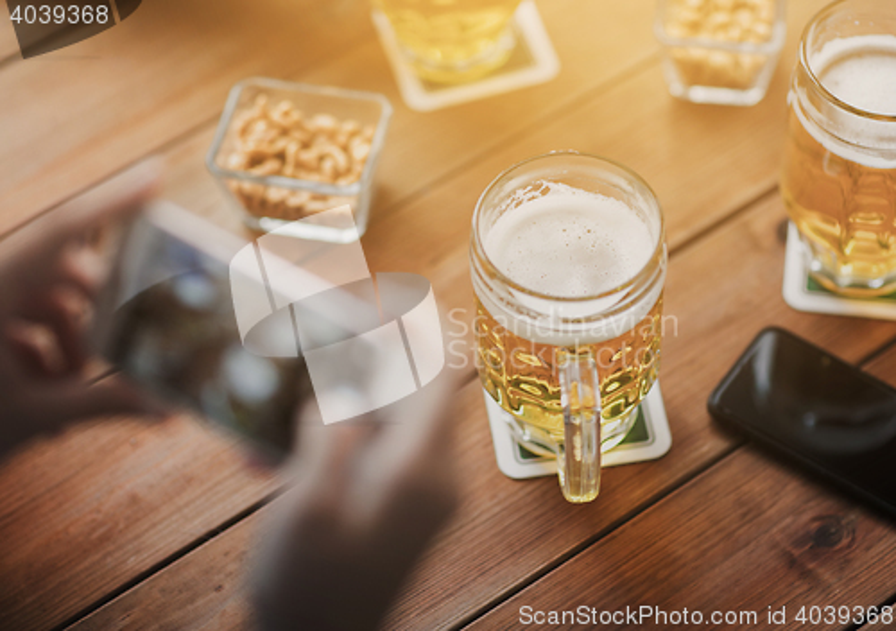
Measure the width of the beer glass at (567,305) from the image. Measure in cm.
8.8 centimetres
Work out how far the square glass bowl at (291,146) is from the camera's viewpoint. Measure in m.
0.746 metres
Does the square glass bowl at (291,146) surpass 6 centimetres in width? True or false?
true
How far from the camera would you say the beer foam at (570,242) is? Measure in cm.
62.4 centimetres
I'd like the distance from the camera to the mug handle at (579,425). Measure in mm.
568 millimetres
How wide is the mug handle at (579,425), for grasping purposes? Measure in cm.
1.6 centimetres
